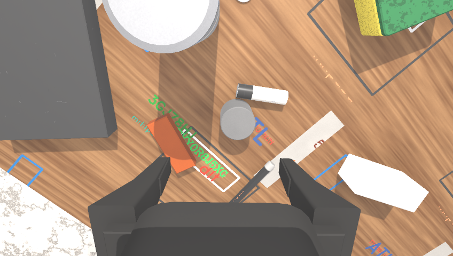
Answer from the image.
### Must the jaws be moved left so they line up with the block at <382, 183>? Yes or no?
no

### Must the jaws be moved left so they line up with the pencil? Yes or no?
no

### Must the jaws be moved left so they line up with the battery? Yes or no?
no

